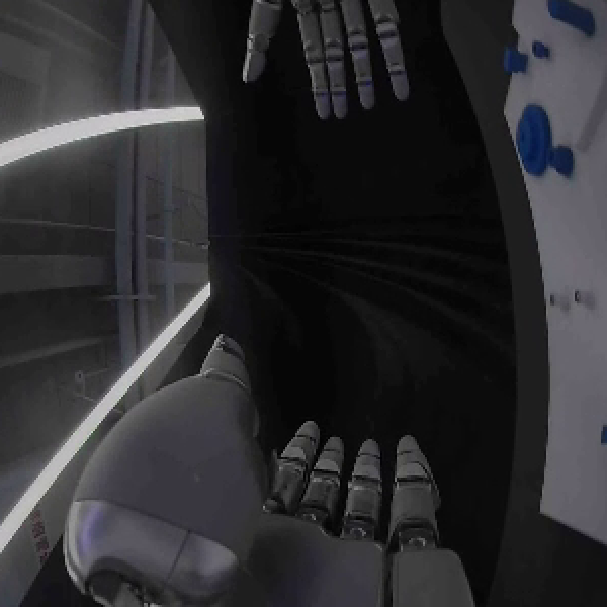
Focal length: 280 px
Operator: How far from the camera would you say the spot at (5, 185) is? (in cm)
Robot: 121.4 cm
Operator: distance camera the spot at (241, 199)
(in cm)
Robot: 124.7 cm
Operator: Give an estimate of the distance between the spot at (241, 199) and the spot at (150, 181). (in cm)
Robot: 134.8 cm
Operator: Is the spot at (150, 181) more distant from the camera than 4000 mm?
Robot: no
